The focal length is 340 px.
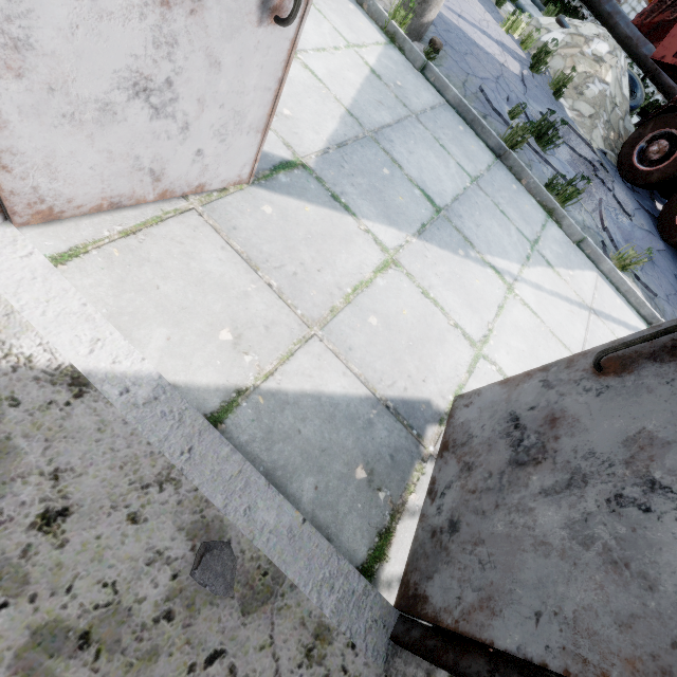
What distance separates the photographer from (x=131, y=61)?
1.14 meters

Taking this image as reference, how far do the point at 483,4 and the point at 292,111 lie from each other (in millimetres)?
8561

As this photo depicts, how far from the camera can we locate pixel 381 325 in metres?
2.26

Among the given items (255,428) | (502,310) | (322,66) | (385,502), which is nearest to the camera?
(255,428)

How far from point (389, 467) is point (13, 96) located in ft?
6.87

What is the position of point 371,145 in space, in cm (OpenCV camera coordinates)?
(31, -177, 311)

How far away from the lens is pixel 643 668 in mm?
778

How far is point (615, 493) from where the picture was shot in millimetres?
1057

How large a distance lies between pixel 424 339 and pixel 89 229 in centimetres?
204

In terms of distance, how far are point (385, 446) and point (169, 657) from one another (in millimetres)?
1220

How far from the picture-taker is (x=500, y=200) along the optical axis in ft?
12.9

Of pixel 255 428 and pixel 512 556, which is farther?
pixel 255 428

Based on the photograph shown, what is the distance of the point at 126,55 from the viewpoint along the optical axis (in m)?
1.11

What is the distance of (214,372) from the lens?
64.1 inches

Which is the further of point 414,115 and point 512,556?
point 414,115

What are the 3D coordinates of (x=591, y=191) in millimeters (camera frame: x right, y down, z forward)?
(4344, -2512, 5805)

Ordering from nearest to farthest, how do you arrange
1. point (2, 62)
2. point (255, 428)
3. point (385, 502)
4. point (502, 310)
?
1. point (2, 62)
2. point (255, 428)
3. point (385, 502)
4. point (502, 310)

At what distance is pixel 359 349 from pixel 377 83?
3.25 m

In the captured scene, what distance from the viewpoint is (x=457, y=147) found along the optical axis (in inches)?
156

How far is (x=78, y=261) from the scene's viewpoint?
1.54 m

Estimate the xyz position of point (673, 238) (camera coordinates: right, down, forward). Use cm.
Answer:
(639, -191, 646)

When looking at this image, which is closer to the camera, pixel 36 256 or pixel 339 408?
pixel 36 256

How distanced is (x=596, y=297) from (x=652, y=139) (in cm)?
538
